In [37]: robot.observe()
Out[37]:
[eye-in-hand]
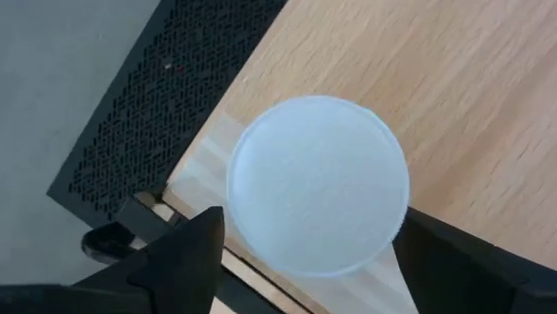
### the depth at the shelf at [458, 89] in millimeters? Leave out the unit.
138

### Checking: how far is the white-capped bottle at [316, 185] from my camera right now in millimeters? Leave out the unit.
78

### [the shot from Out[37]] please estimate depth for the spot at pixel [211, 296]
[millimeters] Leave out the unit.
90

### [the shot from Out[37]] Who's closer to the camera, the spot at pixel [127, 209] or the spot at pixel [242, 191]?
spot at pixel [242, 191]

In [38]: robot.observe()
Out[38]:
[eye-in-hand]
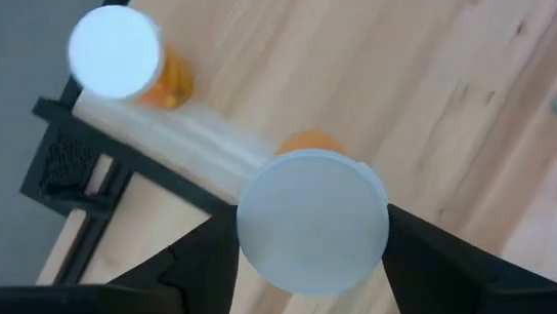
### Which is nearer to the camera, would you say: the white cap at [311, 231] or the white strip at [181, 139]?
white cap

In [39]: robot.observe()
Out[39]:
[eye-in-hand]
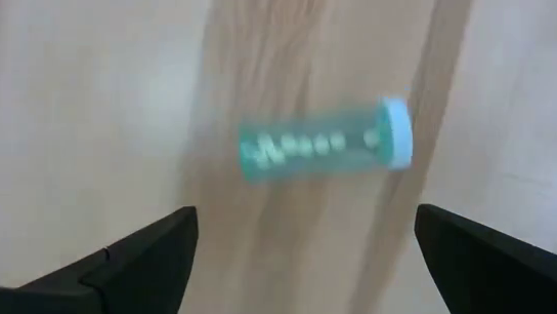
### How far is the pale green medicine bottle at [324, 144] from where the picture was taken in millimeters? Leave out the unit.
142

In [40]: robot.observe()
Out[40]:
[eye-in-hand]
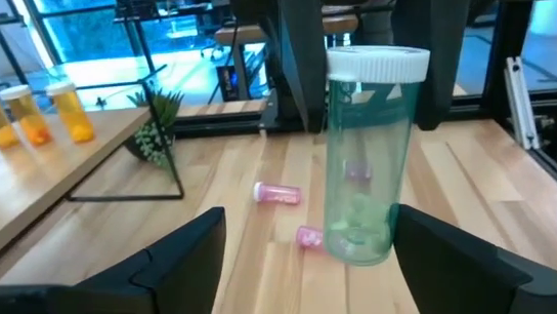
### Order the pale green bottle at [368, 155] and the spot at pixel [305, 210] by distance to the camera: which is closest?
pale green bottle at [368, 155]

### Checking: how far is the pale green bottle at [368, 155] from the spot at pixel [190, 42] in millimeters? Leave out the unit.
4273

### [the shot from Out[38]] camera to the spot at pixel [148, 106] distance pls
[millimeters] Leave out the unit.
224

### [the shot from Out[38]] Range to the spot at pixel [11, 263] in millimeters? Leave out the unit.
1238

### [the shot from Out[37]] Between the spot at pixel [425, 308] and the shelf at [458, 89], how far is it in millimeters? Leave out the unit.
93

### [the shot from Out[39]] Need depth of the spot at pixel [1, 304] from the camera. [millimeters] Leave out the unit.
40

